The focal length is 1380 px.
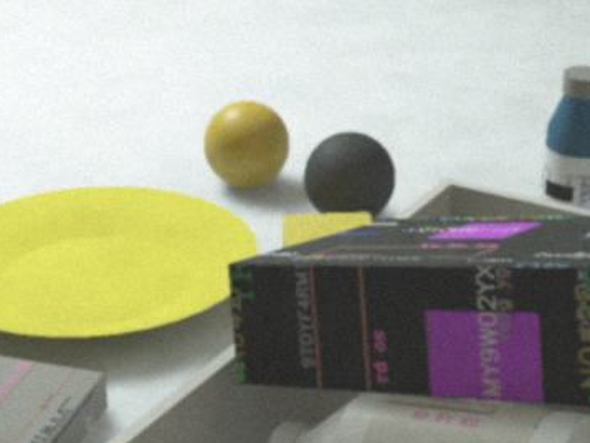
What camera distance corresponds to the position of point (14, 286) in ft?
2.977

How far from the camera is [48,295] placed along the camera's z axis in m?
0.897

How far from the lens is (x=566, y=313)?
0.563 m

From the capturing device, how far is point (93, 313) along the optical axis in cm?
87.5

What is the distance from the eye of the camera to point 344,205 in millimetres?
968

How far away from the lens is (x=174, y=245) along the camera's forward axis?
959 millimetres

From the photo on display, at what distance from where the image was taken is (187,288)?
35.55 inches

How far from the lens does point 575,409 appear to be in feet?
2.544
